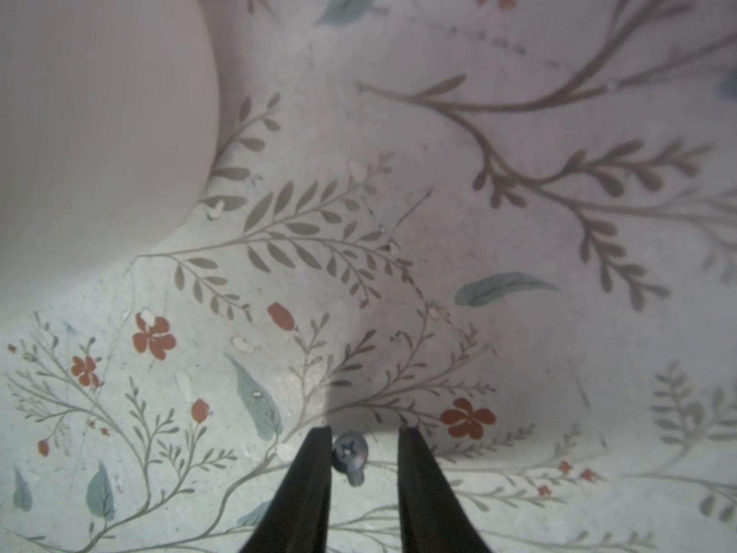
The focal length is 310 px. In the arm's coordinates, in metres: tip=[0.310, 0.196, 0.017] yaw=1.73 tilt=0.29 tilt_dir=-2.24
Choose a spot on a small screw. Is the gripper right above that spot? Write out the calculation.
Small screw: pixel (349, 446)
Spot straight below the gripper: (368, 433)
Error right in the picture ≈ -0.006 m
Error up in the picture ≈ -0.003 m
Picture right, in the arm's axes = (cos(yaw), sin(yaw)) = (cos(1.73), sin(1.73)) = (-0.159, 0.987)
Picture up, in the arm's axes = (-sin(yaw), cos(yaw)) = (-0.987, -0.159)
Move = error right × picture right + error up × picture up = -0.006 × (-0.159, 0.987) + (-0.003) × (-0.987, -0.159) = (0.004, -0.005) m
Goal = tip + move = (0.310, 0.196) + (0.004, -0.005) = (0.314, 0.191) m
Length of the move = √(0.004² + (-0.005)²) = 0.006 m
Lined up (within 0.02 m)? 0.006 < 0.02, so yes
